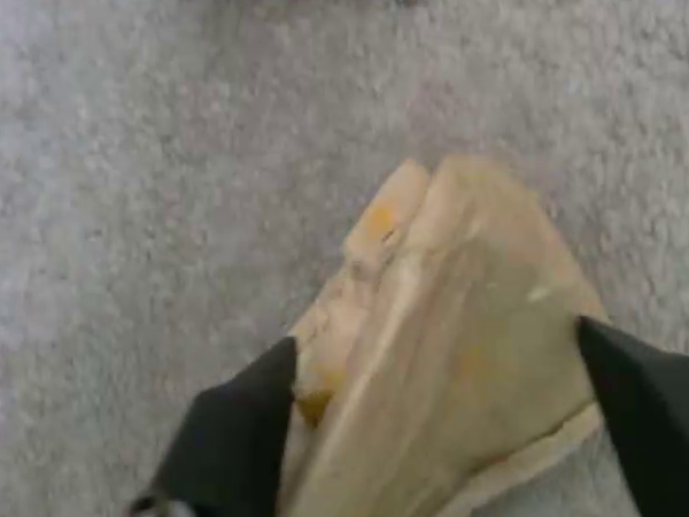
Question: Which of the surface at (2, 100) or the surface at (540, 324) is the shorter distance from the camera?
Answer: The surface at (540, 324).

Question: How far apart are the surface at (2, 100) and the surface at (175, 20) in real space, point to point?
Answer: 5.9 centimetres.

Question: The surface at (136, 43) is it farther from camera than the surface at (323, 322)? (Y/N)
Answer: Y.

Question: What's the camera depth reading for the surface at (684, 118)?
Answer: 16.7 centimetres.

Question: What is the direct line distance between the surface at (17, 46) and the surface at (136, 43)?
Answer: 4.0 centimetres.

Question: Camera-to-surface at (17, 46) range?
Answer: 19.7 centimetres.

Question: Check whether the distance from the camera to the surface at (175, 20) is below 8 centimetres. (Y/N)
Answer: N.

